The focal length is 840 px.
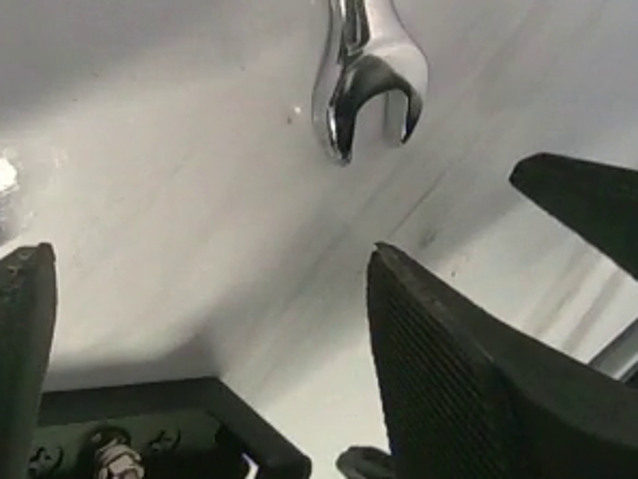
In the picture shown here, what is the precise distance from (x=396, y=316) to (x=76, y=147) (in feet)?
0.229

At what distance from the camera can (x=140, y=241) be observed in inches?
6.91

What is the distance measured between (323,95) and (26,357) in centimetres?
9.5

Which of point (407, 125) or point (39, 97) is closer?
point (39, 97)

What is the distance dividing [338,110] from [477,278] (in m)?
0.109

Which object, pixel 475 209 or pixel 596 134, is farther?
pixel 596 134

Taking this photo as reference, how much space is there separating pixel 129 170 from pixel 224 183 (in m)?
0.026

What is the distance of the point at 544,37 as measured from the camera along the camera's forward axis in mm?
247

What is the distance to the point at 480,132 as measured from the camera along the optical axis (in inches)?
9.66

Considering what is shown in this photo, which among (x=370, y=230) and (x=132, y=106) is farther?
(x=370, y=230)

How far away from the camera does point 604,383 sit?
92 mm

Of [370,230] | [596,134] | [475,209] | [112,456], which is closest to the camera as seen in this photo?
[112,456]

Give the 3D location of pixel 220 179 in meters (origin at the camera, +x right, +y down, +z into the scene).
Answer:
(-0.022, -0.013, 0.183)

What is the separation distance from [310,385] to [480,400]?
159mm

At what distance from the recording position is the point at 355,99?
193 mm

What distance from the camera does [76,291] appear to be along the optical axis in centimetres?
16.9

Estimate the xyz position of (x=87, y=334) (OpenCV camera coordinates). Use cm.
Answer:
(-4.9, 2.0, 17.6)

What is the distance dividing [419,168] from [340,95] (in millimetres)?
49

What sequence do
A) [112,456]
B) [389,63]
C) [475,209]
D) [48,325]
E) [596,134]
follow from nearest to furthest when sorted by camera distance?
[48,325] < [112,456] < [389,63] < [475,209] < [596,134]

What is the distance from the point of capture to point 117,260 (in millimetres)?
173

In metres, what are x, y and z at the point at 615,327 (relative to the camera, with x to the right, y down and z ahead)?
(0.126, 0.037, 0.384)

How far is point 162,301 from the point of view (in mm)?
187

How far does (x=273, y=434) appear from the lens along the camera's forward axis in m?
0.199
